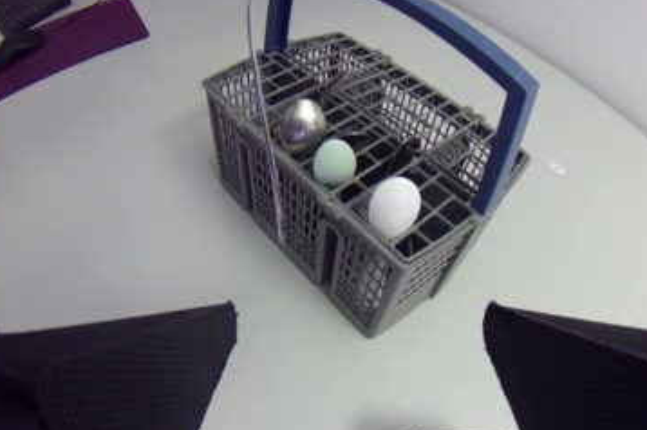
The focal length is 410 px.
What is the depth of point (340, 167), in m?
0.23
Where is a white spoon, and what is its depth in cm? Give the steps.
Pixel: (394, 205)
Edges: (373, 228), (415, 186)
Size in the image = √((415 - 373)² + (228 - 186)²) = 59 px
True size ≈ 3.2 cm
Depth = focal length · true size / size in the image = 410 · 3.2 / 59 = 22.2 cm
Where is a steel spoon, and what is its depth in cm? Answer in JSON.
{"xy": [300, 123], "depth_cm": 24.4}
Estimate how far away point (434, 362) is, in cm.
30.3
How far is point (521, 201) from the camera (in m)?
0.43
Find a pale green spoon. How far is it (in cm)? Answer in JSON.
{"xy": [337, 161], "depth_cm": 22.6}
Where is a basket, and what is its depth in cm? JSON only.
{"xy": [344, 266], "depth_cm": 27.2}
